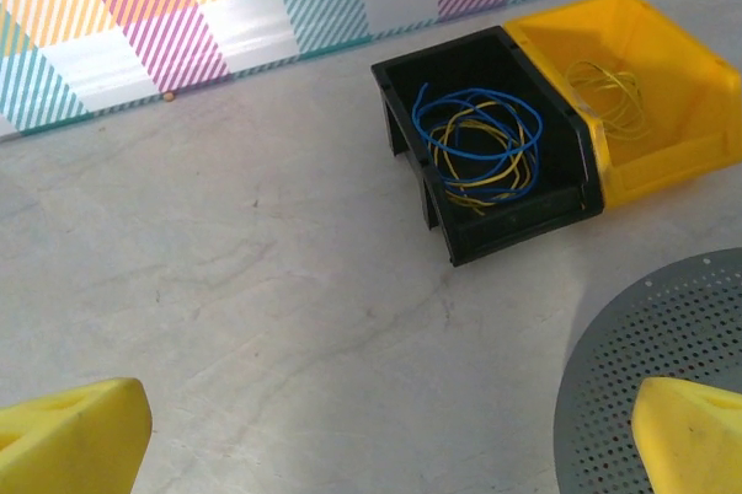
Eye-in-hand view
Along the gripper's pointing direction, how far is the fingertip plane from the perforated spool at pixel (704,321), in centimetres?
15.0 cm in the pointing direction.
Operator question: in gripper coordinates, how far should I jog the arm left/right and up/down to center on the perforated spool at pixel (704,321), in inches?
Move the gripper 7.0 in to the right and 3.8 in down.
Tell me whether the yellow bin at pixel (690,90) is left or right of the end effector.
Right, as far as I can tell.
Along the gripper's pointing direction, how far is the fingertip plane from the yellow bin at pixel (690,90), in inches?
I'd say 12.7 in.
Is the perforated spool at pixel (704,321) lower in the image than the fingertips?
No.
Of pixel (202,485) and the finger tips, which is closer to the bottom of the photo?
Pixel (202,485) is closer to the bottom edge than the finger tips.
